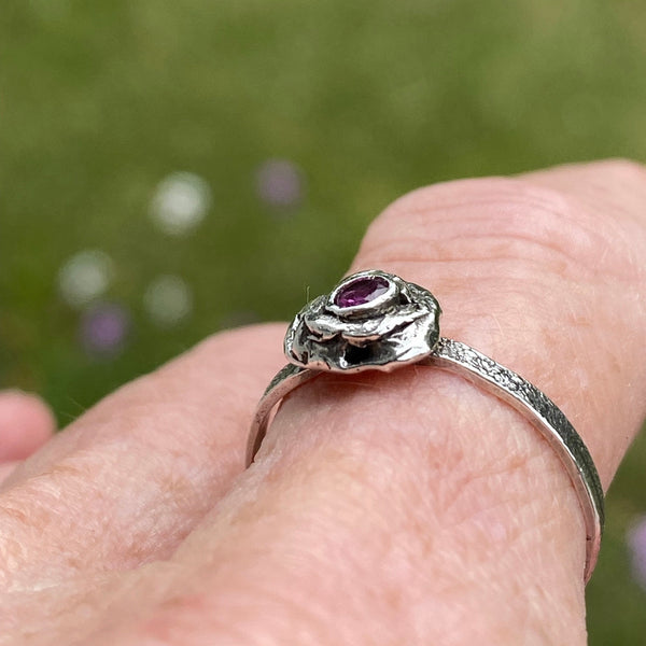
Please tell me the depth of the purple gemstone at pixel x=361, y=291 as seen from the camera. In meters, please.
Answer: 0.070 meters.
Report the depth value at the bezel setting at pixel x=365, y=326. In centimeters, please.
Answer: Around 6.8 centimeters.
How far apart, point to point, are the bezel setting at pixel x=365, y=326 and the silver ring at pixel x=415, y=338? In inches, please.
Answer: 0.1 inches or so.
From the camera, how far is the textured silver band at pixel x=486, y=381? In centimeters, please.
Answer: The textured silver band at pixel x=486, y=381 sits about 7.0 centimeters away.
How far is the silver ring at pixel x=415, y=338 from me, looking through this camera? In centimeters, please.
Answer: Somewhere near 6.9 centimeters.
